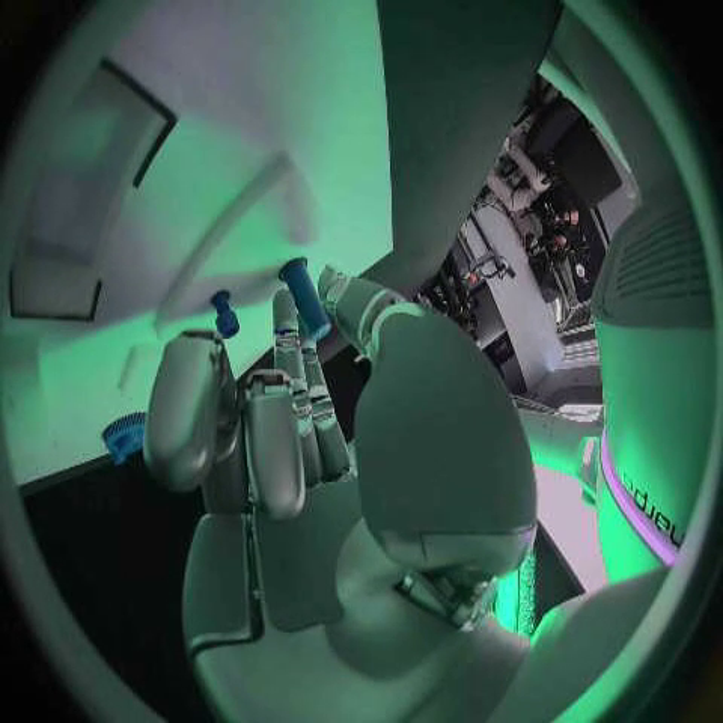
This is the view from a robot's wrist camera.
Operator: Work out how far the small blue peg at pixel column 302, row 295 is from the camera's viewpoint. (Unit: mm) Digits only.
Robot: 122
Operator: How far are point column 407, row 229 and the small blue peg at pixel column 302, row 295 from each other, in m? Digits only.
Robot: 0.141
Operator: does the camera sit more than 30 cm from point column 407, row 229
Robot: no
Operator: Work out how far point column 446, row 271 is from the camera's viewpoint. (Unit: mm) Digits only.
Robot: 530
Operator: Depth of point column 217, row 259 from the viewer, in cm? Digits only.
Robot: 8.3
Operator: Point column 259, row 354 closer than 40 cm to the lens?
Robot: yes
